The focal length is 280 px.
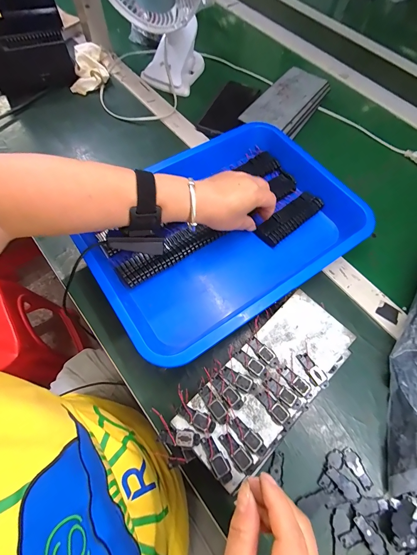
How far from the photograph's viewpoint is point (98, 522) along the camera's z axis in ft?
0.719

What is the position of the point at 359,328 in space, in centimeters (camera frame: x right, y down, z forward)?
(19.9, 6.7, 37.3)

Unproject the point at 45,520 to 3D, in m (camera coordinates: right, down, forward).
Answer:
(-0.110, 0.165, 0.191)

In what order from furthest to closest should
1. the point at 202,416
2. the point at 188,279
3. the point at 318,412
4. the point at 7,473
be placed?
the point at 188,279 → the point at 318,412 → the point at 202,416 → the point at 7,473

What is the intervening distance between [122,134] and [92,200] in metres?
0.302

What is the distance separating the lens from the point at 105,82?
56.6 centimetres

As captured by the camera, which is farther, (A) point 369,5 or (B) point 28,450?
(A) point 369,5

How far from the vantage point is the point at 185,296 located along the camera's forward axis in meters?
0.378

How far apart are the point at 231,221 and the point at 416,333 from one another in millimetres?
255

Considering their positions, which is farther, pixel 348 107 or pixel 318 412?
pixel 348 107

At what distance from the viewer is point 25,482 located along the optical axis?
189 mm

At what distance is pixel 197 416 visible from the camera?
10.59 inches

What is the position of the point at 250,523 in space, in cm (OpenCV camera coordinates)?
(2.9, 17.2, 19.8)

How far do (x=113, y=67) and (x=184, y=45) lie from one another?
16.1 cm

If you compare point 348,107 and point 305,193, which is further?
point 348,107

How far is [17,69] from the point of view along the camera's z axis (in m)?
0.528

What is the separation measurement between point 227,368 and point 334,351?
0.382ft

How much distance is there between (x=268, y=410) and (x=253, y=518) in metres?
0.089

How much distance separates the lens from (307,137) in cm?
54.4

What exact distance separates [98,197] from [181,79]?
1.404ft

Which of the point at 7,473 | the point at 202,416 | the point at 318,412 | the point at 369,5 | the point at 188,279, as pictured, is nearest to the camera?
the point at 7,473

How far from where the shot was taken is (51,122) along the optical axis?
0.524 meters

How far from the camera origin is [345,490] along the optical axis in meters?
0.288
